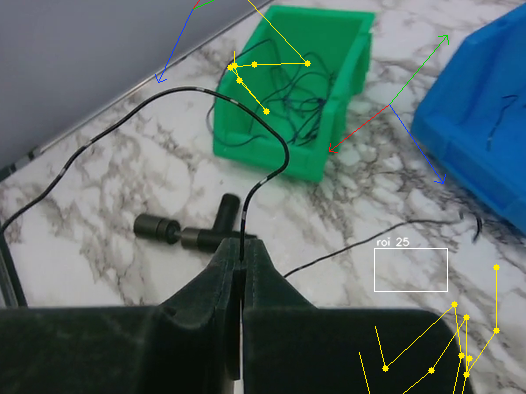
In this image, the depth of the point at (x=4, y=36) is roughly 16 inches.
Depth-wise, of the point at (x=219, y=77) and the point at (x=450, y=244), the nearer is the point at (x=450, y=244).
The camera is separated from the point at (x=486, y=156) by 11 inches.
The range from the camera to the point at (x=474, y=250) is 12 inches.
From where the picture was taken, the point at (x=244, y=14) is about 23 inches away.
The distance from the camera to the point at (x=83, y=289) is 14 inches.
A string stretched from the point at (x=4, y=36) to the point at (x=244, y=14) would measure 14 inches.
